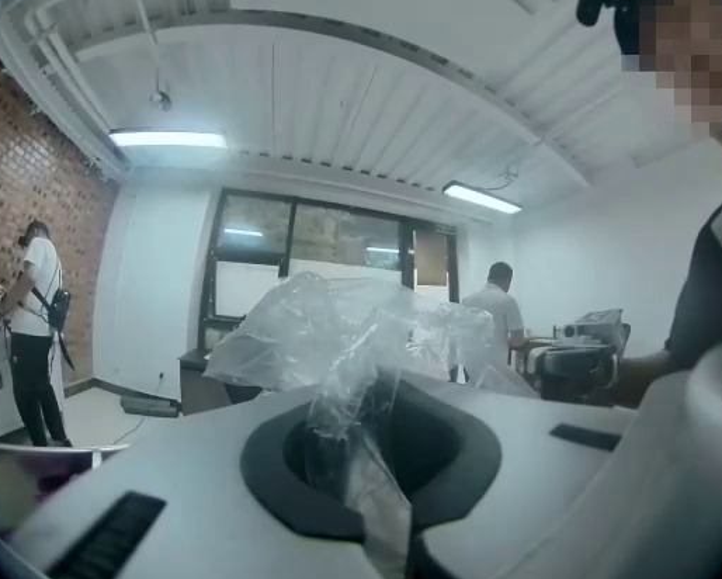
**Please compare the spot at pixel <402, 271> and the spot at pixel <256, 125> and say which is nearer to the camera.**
spot at pixel <256, 125>

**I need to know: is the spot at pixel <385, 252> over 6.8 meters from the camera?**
no

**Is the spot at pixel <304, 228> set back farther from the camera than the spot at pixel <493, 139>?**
yes

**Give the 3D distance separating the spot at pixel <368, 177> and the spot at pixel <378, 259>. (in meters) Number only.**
1.08

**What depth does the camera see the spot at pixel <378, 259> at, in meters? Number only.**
2.85

